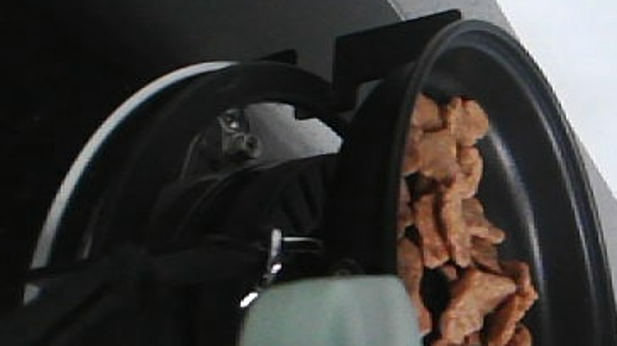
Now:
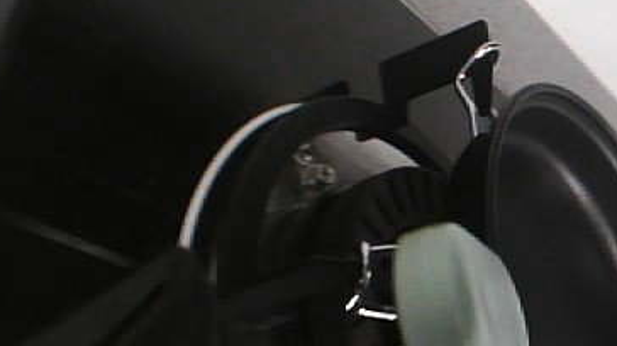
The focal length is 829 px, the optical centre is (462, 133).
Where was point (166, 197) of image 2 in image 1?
[53, 140]
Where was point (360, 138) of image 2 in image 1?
[298, 115]
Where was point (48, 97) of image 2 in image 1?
out of view
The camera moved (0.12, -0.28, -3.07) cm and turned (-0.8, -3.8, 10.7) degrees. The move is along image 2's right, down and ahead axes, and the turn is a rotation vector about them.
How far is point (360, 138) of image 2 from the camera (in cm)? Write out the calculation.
Match in image 1: (298, 115)
Lens distortion: small
Corrected for the turn = (298, 115) rotated by (0.8, 3.8, -10.7) degrees = (353, 129)
Shift in y = 129 − 138 = -9 px, too small to triangulate
Depth ≈ 31.4 cm
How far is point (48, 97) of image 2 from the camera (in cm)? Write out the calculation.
Match in image 1: out of view, so can't triangulate
Depth ≈ 22.4 cm
